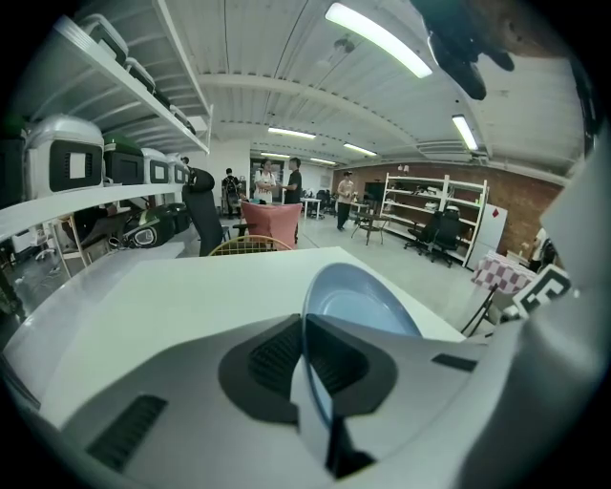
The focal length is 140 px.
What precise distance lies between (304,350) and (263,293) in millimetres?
243

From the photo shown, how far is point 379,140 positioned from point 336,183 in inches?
94.70

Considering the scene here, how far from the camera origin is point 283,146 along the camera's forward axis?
4894 mm

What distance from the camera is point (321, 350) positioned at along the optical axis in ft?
0.292

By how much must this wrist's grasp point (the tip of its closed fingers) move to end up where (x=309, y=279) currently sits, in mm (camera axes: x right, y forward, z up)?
(7, 283, -44)

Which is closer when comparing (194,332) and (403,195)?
(194,332)

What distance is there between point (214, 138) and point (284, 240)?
4800mm

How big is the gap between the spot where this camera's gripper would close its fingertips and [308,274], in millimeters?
309

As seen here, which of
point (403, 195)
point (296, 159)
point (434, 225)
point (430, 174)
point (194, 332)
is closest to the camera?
point (194, 332)

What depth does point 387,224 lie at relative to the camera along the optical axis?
4.776 meters

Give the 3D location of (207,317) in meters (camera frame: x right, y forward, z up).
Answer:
(-0.190, 0.234, -0.144)

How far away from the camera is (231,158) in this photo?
13.693ft

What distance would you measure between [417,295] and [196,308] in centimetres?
230.9

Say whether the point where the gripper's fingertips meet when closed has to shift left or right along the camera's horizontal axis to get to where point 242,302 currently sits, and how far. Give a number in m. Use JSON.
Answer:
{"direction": "left", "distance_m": 0.142}

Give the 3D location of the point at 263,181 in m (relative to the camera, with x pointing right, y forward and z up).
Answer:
(-0.770, 2.568, 1.199)

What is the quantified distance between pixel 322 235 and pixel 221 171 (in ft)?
13.105

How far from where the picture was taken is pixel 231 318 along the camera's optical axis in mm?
244

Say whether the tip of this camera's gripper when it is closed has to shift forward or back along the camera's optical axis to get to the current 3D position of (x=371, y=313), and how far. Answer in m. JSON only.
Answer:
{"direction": "forward", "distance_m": 0.061}

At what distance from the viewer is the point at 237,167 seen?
14.380ft

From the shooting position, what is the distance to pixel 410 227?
3.935 m

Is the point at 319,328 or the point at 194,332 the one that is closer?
the point at 319,328

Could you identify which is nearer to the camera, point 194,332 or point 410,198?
point 194,332

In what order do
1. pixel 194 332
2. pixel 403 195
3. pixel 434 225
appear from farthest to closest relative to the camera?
1. pixel 403 195
2. pixel 434 225
3. pixel 194 332

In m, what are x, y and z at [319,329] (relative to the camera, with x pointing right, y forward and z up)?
(0.011, 0.093, -0.060)

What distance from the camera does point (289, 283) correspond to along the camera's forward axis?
371mm

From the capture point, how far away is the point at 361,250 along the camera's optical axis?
2889mm

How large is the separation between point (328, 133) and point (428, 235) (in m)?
3.905
